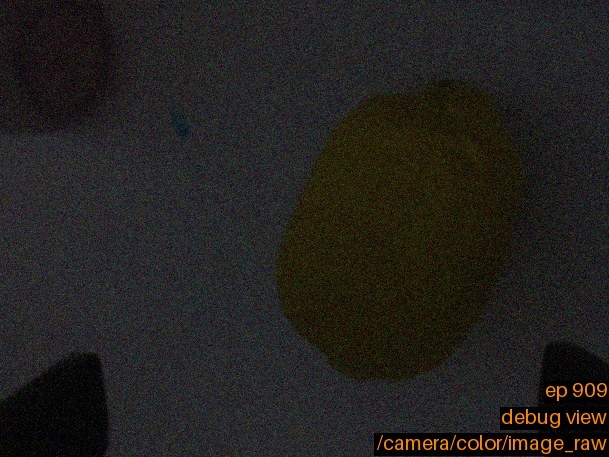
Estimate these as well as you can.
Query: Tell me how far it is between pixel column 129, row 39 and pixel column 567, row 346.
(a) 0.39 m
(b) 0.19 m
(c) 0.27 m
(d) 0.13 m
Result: b
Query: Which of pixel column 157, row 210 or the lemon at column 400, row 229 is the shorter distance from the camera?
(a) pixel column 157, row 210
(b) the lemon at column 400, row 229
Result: b
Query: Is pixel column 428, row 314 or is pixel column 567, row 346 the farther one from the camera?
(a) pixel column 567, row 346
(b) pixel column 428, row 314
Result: b
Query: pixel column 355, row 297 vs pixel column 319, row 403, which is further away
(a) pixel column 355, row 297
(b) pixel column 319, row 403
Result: b
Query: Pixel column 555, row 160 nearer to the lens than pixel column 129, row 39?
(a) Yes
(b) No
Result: a
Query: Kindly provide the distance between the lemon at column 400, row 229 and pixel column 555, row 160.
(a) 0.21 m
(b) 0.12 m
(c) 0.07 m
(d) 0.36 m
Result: c
